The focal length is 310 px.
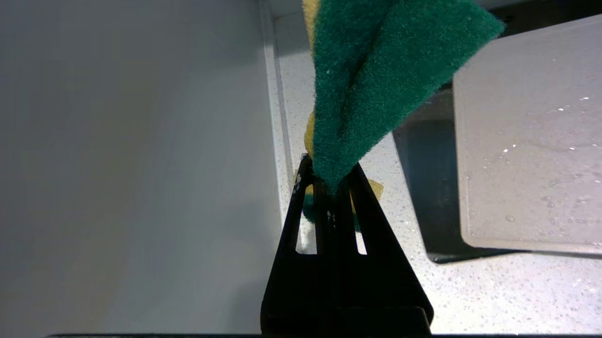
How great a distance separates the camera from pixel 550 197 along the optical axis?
32.8cm

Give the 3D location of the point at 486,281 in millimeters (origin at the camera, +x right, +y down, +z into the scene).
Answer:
(218, 128, 357)

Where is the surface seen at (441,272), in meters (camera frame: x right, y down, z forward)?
(0.171, 0.121, 0.371)

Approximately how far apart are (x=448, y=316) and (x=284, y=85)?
42.1 cm

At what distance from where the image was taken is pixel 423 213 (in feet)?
1.342

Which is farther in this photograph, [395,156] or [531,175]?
[395,156]

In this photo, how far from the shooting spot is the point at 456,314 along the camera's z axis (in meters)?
0.350

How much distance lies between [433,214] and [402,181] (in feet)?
0.198

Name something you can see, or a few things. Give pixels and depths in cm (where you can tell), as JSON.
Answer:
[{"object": "green-and-yellow sponge", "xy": [371, 70]}, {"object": "bench", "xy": [470, 291], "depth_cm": 35.6}]

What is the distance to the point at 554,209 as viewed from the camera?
32.6cm

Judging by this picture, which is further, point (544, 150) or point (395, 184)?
point (395, 184)

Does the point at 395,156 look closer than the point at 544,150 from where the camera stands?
No

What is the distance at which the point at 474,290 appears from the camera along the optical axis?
14.02 inches

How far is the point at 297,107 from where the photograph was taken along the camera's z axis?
51.1 cm

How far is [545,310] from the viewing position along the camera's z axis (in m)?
0.335

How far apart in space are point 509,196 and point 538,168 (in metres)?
0.043

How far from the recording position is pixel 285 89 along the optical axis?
53.1 centimetres

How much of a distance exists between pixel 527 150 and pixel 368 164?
188mm
